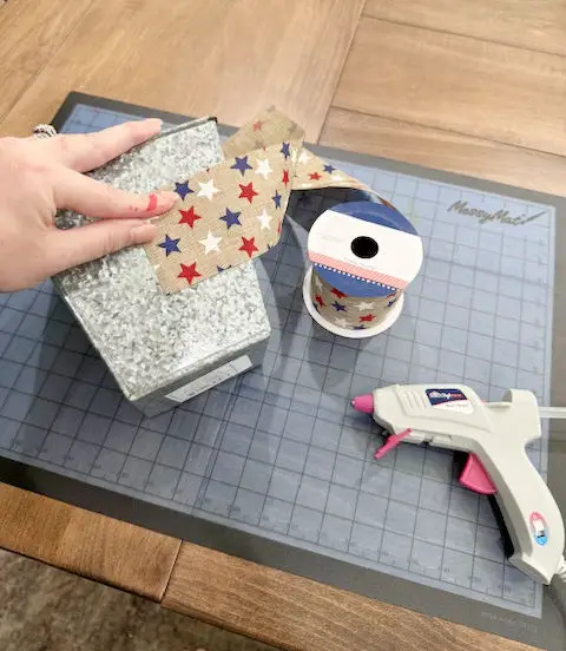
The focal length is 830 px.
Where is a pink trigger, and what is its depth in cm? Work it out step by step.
Pixel: (476, 477)
Endpoints: (466, 461), (489, 494)
Size in the image = √((489 - 466)² + (494 - 461)²) = 40 px
True size ≈ 2.6 cm
Distance = focal length × true size / size in the image = 830 × 2.6 / 40 = 54.0 cm
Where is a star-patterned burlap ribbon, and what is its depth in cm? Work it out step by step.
Pixel: (239, 203)
Endpoints: (157, 274), (303, 137)
Size in the image = √((303 - 157)² + (274 - 137)²) = 200 px
True size ≈ 12.4 cm
Distance = focal length × true size / size in the image = 830 × 12.4 / 200 = 51.5 cm
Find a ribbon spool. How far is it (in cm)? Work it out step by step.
Pixel: (360, 268)
Endpoints: (341, 335), (379, 203)
Size in the image = √((379 - 341)² + (335 - 203)²) = 137 px
True size ≈ 8.9 cm
Distance = focal length × true size / size in the image = 830 × 8.9 / 137 = 53.9 cm
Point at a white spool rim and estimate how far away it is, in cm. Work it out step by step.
Pixel: (343, 330)
Endpoints: (304, 303), (390, 326)
Size in the image = √((390 - 304)² + (326 - 303)²) = 89 px
True size ≈ 6.4 cm
Distance = focal length × true size / size in the image = 830 × 6.4 / 89 = 59.7 cm
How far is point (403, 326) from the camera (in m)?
0.597
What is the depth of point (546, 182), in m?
0.641
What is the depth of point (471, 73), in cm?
67.6
